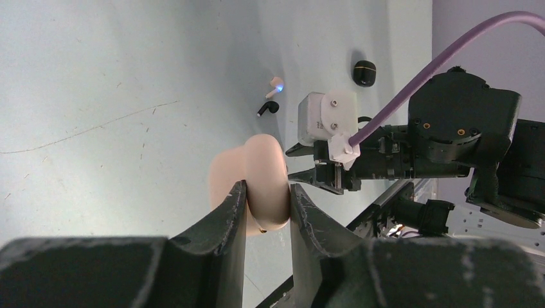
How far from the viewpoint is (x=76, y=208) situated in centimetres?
23.6

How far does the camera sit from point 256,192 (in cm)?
13.9

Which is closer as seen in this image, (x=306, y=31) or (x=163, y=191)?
(x=163, y=191)

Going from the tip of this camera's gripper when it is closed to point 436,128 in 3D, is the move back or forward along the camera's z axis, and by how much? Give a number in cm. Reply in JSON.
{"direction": "forward", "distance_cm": 6.1}

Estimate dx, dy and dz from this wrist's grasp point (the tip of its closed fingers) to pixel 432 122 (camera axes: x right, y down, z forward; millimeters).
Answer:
(123, -44, 63)

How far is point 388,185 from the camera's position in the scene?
2.137 ft

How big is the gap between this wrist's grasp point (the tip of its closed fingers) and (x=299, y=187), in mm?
22

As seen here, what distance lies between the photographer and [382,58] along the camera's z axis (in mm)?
554

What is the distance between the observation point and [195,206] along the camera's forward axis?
0.31 metres

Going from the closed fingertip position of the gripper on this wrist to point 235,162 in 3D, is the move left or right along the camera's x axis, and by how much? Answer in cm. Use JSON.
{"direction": "left", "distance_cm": 2.0}

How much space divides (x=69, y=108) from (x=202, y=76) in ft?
0.41

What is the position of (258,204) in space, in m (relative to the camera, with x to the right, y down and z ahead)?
(-0.008, 0.025, 0.138)

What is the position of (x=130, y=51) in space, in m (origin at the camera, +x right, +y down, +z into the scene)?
(-0.131, -0.094, 0.248)

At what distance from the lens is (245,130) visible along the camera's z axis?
34.7 cm

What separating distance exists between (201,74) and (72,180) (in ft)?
0.51

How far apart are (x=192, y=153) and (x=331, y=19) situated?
0.31 meters

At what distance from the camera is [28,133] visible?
209 millimetres

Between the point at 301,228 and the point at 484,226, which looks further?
the point at 484,226

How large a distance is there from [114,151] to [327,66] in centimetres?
32.8

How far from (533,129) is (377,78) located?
343mm

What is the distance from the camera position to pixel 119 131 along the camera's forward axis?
0.25m

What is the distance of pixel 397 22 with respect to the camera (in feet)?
1.90

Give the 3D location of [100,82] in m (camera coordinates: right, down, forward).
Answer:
(-0.150, -0.062, 0.236)

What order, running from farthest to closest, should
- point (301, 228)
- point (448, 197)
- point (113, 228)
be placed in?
1. point (448, 197)
2. point (113, 228)
3. point (301, 228)

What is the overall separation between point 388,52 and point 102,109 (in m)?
0.53

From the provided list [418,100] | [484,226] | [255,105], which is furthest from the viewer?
[484,226]

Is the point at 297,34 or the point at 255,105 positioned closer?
the point at 255,105
